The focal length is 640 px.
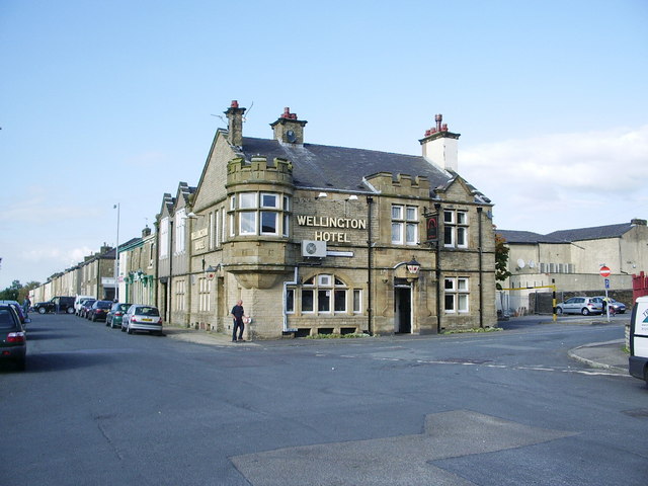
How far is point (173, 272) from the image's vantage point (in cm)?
4184

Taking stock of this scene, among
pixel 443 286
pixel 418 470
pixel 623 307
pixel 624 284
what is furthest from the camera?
pixel 624 284

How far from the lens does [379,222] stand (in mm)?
31672

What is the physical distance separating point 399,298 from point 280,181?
9.42 meters

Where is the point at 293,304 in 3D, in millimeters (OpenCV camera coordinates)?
(-1435, 2847, 29641)

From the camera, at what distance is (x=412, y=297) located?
32.8 m

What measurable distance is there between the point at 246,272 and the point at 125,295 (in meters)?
39.8

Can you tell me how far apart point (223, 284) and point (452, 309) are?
39.8 ft

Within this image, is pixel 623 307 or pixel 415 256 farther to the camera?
pixel 623 307

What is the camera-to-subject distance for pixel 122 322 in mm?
37594

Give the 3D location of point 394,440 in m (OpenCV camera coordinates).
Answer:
(0.95, 2.68, 8.63)

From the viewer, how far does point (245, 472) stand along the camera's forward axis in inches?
279

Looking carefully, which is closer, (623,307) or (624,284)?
(623,307)

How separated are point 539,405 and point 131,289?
175 ft

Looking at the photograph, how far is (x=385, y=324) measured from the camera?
31469mm

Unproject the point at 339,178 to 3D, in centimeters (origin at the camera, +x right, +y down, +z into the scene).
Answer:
(79, -325, 3228)

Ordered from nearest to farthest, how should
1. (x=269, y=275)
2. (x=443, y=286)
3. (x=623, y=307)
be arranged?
(x=269, y=275) < (x=443, y=286) < (x=623, y=307)

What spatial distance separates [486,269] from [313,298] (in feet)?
34.8

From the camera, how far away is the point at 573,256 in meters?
68.5

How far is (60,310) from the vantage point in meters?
72.1

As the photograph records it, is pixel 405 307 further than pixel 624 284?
No

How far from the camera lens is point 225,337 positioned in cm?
3008

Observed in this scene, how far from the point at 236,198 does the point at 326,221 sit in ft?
14.6
